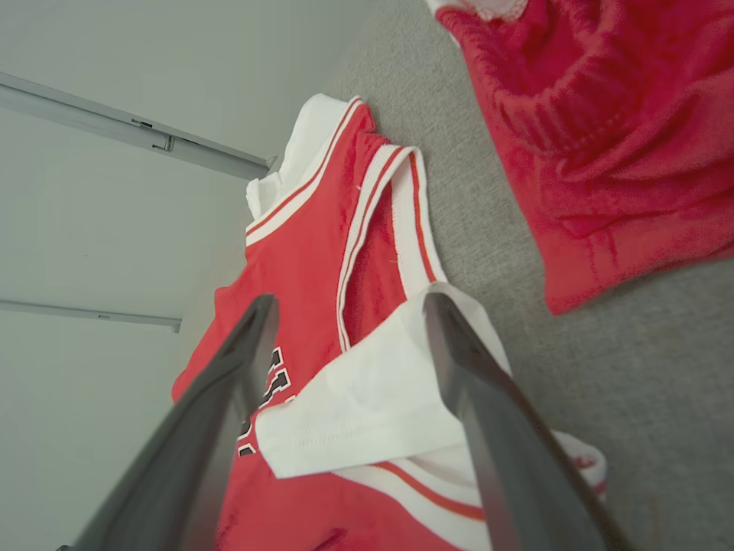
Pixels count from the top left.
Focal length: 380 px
1. Which object, the spot at pixel (644,95) or the strap at (368,390), has more distance to the camera?
strap at (368,390)
2. quick check: the spot at pixel (115,166) or the spot at pixel (504,97) closer to cam?
spot at pixel (504,97)
3. The spot at pixel (157,119) — depth? I need it in mm. Just the number.
645
